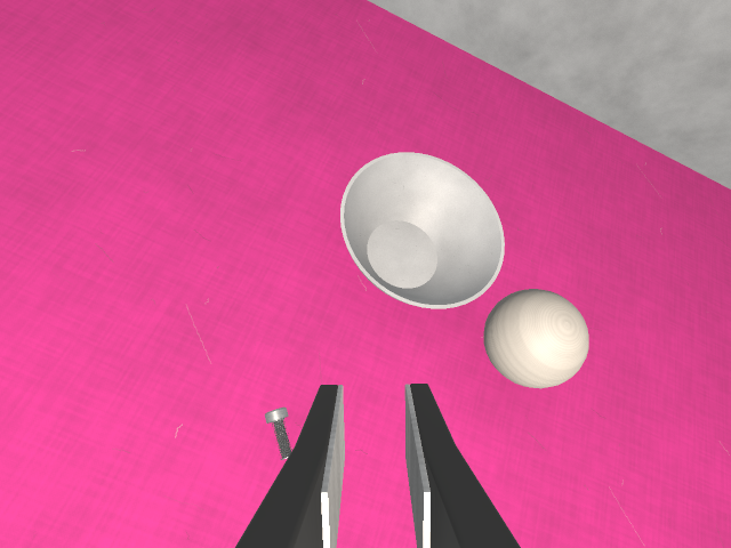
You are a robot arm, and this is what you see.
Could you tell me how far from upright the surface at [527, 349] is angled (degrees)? 38°
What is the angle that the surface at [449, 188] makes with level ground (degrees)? 61°
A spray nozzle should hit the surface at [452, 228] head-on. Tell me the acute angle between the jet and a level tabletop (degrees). 34°
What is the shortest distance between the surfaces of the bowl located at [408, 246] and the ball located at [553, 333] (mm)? 17 mm
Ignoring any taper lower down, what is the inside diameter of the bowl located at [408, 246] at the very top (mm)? 103 mm
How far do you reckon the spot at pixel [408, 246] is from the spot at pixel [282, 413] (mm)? 141 mm
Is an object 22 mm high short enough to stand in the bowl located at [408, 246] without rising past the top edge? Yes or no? Yes
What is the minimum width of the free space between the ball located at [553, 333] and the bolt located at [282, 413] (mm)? 128 mm
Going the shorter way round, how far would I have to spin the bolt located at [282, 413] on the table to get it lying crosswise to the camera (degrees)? 71°
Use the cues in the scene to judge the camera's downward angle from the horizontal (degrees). 63°
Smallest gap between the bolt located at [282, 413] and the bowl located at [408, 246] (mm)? 85 mm
